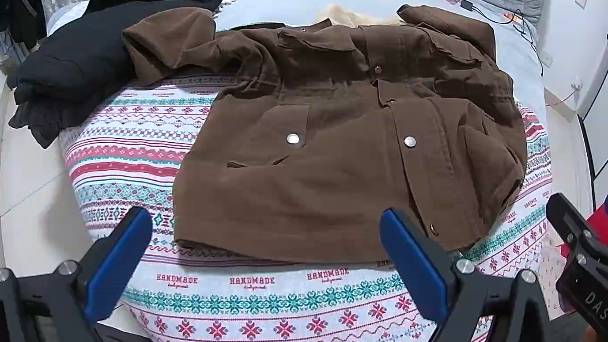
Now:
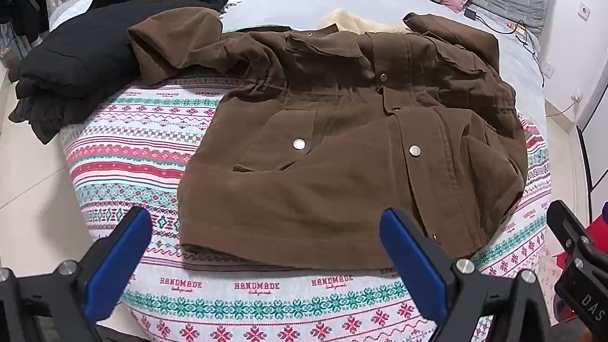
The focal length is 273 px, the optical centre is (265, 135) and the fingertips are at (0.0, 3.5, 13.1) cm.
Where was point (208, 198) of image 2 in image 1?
[202, 195]
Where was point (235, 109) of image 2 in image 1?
[229, 106]
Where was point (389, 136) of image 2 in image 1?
[384, 128]
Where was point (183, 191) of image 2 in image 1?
[178, 189]
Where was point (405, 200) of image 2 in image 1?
[400, 192]
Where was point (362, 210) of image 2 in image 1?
[356, 204]
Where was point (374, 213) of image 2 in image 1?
[369, 207]
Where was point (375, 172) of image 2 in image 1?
[370, 165]
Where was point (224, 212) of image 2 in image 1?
[217, 208]
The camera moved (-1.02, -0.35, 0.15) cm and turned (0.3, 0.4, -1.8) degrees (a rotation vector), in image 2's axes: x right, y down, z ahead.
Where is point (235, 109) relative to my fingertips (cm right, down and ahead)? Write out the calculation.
Match in image 1: (229, 106)
Lens distortion: small
Without the rotation = (229, 106) rotated by (-0.3, -0.4, 1.8) degrees = (228, 106)
Disparity in x = 228 − 235 = -7 px, too small to triangulate
Depth ≈ 36.7 cm
Right of the camera = (x − centre x) × depth ÷ focal length = (235 − 265) × 36.7 ÷ 273 = -4.0 cm
Down from the camera = (y − centre y) × depth ÷ focal length = (109 − 135) × 36.7 ÷ 273 = -3.5 cm
From the fingertips = (right, down, depth) − fingertips = (-4.0, -3.5, 36.7) − (0.0, 3.5, 13.1) = (-4.0, -7.0, 23.6) cm
If I closed now, would that point be between the fingertips? no
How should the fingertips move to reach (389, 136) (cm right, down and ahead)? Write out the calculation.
Match in image 1: (384, 128)
Lens distortion: small
Without the rotation = (384, 128) rotated by (-0.3, -0.4, 1.8) degrees = (382, 133)
Disparity in x = 382 − 389 = -7 px, too small to triangulate
Depth ≈ 32.9 cm
Right of the camera ≈ 16.1 cm
Down from the camera ≈ 0.1 cm
From the fingertips = (right, down, depth) − fingertips = (16.1, 0.1, 32.9) − (0.0, 3.5, 13.1) = (16.1, -3.4, 19.8) cm
If I closed now, would that point be between the fingertips? no
